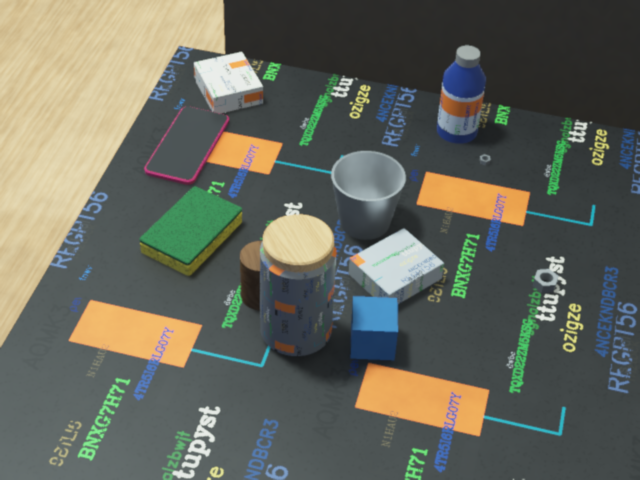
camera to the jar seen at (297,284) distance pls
Depth: 1.24 m.
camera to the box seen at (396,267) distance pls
Depth: 1.39 m.
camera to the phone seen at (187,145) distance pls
Depth: 1.56 m.
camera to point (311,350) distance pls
Depth: 1.32 m.
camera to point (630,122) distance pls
Depth: 1.90 m.
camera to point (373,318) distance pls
Depth: 1.31 m.
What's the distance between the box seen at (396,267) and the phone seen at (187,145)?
It comes to 0.35 m.
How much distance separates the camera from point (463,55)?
Close to 1.52 m.
